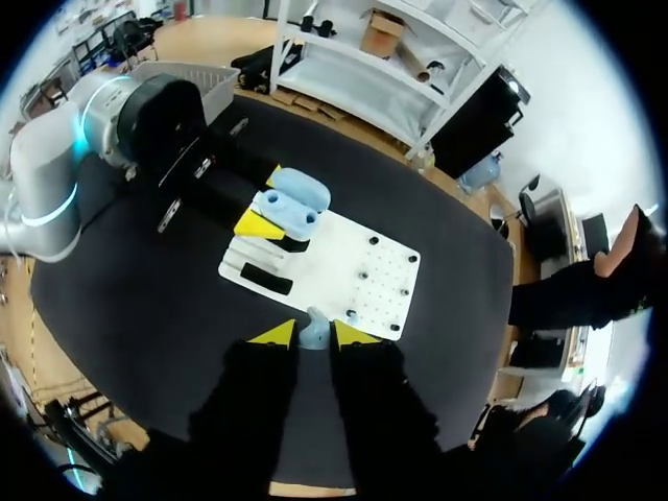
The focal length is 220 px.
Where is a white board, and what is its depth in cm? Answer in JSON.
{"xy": [344, 273], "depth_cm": 32.7}
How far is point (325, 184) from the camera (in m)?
0.368
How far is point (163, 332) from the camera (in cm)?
24.1
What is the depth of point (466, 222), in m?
0.434
